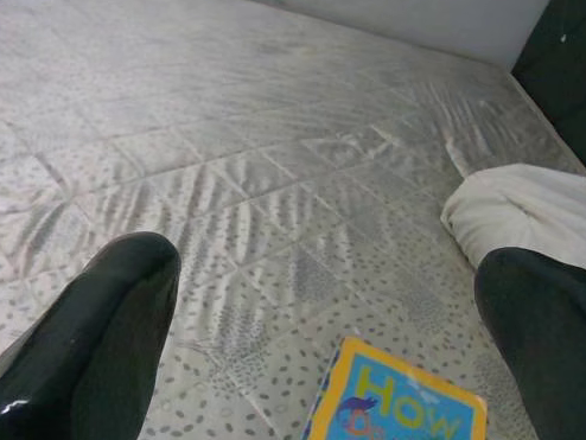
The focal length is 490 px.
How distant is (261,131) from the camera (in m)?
0.834

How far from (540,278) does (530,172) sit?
2.284 ft

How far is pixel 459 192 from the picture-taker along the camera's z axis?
73.7 cm

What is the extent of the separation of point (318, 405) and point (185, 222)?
0.286 m

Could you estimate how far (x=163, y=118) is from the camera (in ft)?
2.582

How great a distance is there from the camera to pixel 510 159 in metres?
1.013

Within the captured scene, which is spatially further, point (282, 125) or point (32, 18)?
point (32, 18)

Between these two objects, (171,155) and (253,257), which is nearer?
(253,257)

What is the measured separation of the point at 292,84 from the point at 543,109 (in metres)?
0.701

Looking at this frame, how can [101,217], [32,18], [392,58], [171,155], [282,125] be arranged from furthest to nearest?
[392,58], [32,18], [282,125], [171,155], [101,217]

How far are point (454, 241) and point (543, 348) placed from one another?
0.697 meters

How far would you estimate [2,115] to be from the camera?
69.3cm

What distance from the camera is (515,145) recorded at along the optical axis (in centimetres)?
107.1

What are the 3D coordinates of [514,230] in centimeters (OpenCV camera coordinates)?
(28.7, 1.4, 61.3)

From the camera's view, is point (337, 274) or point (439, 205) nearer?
point (337, 274)

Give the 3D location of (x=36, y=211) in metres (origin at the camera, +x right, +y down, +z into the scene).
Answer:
(-0.306, -0.010, 0.574)

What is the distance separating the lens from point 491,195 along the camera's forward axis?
2.236 feet

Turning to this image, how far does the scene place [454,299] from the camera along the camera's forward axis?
64.1cm

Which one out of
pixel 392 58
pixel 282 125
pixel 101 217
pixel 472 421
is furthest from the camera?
pixel 392 58

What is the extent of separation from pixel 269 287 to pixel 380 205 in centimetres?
27.1

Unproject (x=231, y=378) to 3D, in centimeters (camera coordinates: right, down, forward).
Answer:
(-6.1, 15.8, 47.1)

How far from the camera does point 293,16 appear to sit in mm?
1322

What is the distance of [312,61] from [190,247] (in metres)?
0.696
